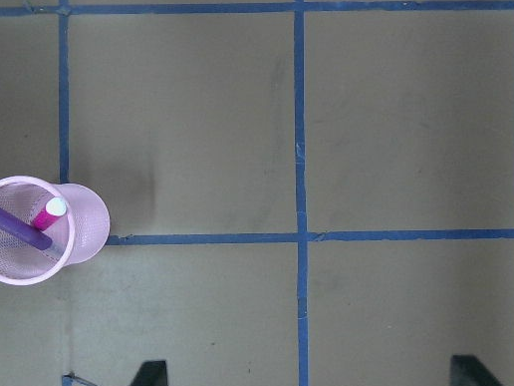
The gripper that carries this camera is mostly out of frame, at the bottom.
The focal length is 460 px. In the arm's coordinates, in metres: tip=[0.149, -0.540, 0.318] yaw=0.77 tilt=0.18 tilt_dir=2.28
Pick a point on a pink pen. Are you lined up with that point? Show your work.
Pink pen: pixel (54, 210)
Where the gripper would land: (282, 277)
Gap right in the picture: about -0.181 m
Gap up in the picture: about 0.067 m
Picture right, in the arm's axes = (cos(yaw), sin(yaw)) = (cos(0.77), sin(0.77)) = (0.718, 0.696)
Picture up, in the arm's axes = (-sin(yaw), cos(yaw)) = (-0.696, 0.718)
Move = gap right * picture right + gap up * picture up = -0.181 * (0.718, 0.696) + 0.067 * (-0.696, 0.718) = (-0.177, -0.078) m
Target = tip + move = (0.149, -0.540) + (-0.177, -0.078) = (-0.028, -0.618) m
Distance to move = sqrt((-0.177)^2 + (-0.078)^2) = 0.193 m
Lined up (within 0.02 m)? 0.193 >= 0.02, so no
